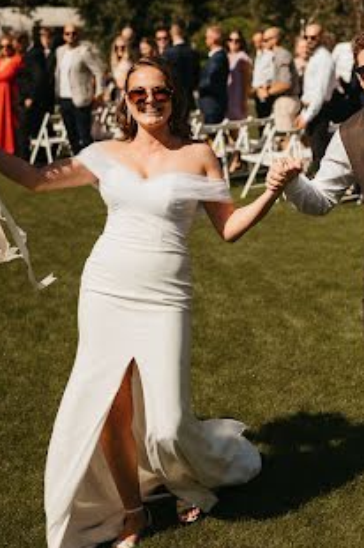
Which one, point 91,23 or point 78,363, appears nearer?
point 78,363

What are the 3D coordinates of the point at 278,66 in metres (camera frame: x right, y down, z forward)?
(1.47, -3.17, 14.14)

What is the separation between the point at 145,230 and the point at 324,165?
37.6 inches

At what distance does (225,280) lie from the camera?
9.12 m

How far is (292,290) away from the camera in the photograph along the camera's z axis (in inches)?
342

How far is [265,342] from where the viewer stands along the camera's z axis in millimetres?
7348

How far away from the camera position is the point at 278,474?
530 centimetres

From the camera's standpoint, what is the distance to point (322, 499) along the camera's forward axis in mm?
5002

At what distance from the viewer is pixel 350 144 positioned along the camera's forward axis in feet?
14.3

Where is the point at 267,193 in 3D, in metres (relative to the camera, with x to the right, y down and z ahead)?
(0.39, -0.36, 4.25)

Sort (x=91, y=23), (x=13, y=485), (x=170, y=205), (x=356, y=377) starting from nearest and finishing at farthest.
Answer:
(x=170, y=205)
(x=13, y=485)
(x=356, y=377)
(x=91, y=23)

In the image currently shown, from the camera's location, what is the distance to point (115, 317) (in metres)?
4.44

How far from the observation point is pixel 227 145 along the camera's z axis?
53.1 feet

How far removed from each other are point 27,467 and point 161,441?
126cm

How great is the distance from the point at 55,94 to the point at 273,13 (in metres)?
22.5

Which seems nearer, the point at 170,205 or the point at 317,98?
the point at 170,205

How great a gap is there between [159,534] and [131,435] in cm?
52

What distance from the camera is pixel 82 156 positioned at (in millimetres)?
4589

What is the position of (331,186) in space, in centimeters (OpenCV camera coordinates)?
(73, -43, 457)

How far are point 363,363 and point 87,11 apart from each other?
121 ft

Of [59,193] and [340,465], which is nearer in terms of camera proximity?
[340,465]

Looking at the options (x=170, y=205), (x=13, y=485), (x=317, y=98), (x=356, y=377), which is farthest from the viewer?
(x=317, y=98)

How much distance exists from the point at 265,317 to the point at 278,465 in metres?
2.67
